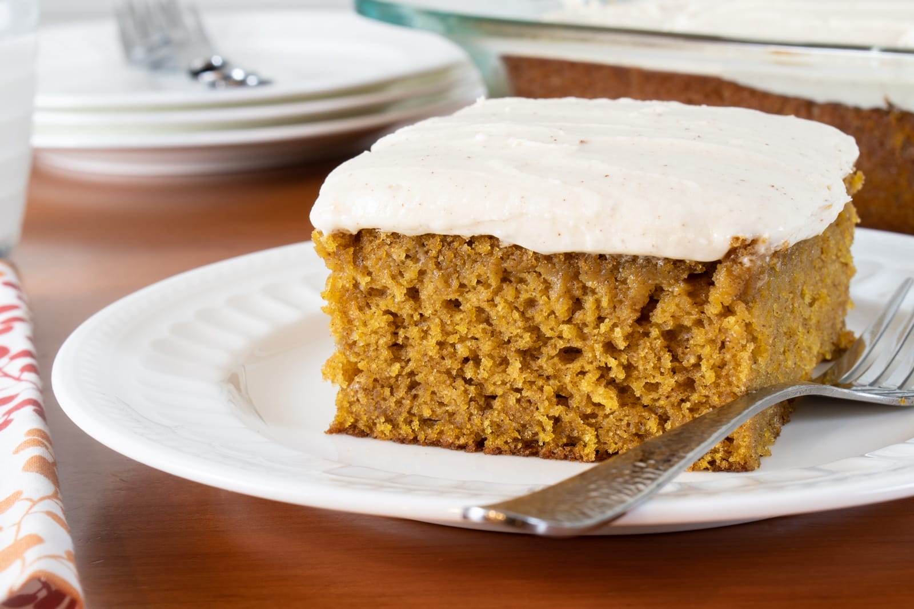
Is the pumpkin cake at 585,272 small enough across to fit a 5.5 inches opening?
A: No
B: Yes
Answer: B
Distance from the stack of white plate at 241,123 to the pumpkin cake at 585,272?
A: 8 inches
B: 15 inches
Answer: A
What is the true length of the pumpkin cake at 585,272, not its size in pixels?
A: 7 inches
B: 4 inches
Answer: B
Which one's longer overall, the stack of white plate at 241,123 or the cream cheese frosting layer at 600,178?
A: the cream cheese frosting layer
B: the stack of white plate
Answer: B
